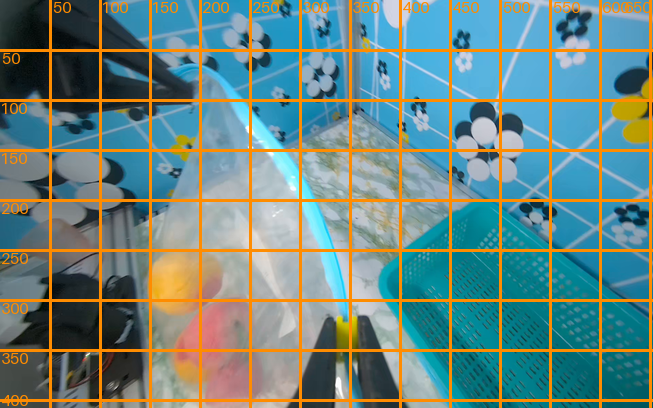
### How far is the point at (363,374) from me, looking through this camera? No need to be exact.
Roughly 0.07 metres

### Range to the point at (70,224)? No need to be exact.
Roughly 0.54 metres

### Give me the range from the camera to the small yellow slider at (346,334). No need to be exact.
Roughly 0.09 metres

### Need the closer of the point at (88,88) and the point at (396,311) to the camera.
The point at (88,88)

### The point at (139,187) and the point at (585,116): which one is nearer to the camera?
The point at (585,116)

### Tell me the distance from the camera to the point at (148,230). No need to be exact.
Roughly 0.55 metres

